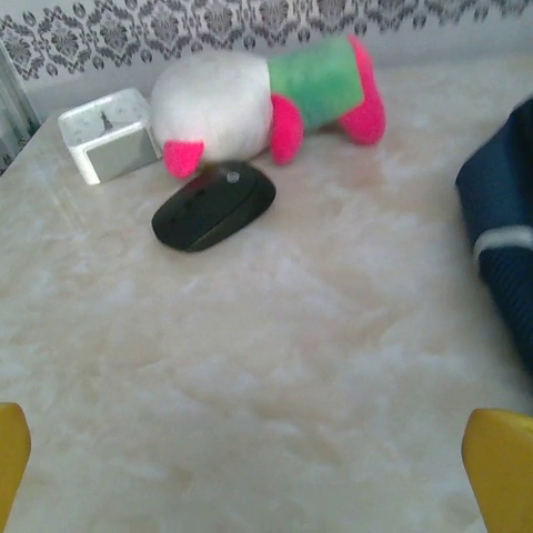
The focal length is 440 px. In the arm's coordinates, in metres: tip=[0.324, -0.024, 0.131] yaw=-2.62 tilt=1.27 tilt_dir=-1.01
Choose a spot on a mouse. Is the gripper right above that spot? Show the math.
Mouse: pixel (213, 207)
Where the gripper would land: below the picture
Offset right in the picture ≈ -0.033 m
Offset up in the picture ≈ 0.210 m
Picture right, in the arm's axes = (cos(yaw), sin(yaw)) = (cos(-2.62), sin(-2.62)) = (-0.867, -0.498)
Picture up, in the arm's axes = (-sin(yaw), cos(yaw)) = (0.498, -0.867)
Move = offset right × picture right + offset up × picture up = -0.033 × (-0.867, -0.498) + 0.210 × (0.498, -0.867) = (0.133, -0.166) m
Target = tip + move = (0.324, -0.024) + (0.133, -0.166) = (0.457, -0.190) m
Length of the move = √(0.133² + (-0.166)²) = 0.213 m
Lined up (within 0.02 m)? 0.213 ≥ 0.02, so no
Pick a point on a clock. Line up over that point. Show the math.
Clock: pixel (109, 133)
Where the gripper would land: below the picture
Offset right in the picture ≈ -0.127 m
Offset up in the picture ≈ 0.308 m
Picture right, in the arm's axes = (cos(yaw), sin(yaw)) = (cos(-2.62), sin(-2.62)) = (-0.867, -0.498)
Picture up, in the arm's axes = (-sin(yaw), cos(yaw)) = (0.498, -0.867)
Move = offset right × picture right + offset up × picture up = -0.127 × (-0.867, -0.498) + 0.308 × (0.498, -0.867) = (0.263, -0.204) m
Target = tip + move = (0.324, -0.024) + (0.263, -0.204) = (0.587, -0.228) m
Length of the move = √(0.263² + (-0.204)²) = 0.333 m
Lined up to begin with (within 0.02 m)? 0.333 ≥ 0.02, so no
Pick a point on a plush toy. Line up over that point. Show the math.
Plush toy: pixel (260, 101)
Where the gripper would land: below the picture
Offset right in the picture ≈ 0.005 m
Offset up in the picture ≈ 0.294 m
Picture right, in the arm's axes = (cos(yaw), sin(yaw)) = (cos(-2.62), sin(-2.62)) = (-0.867, -0.498)
Picture up, in the arm's axes = (-sin(yaw), cos(yaw)) = (0.498, -0.867)
Move = offset right × picture right + offset up × picture up = 0.005 × (-0.867, -0.498) + 0.294 × (0.498, -0.867) = (0.142, -0.257) m
Target = tip + move = (0.324, -0.024) + (0.142, -0.257) = (0.466, -0.281) m
Length of the move = √(0.142² + (-0.257)²) = 0.294 m
Lined up to begin with (within 0.02 m)? 0.294 ≥ 0.02, so no
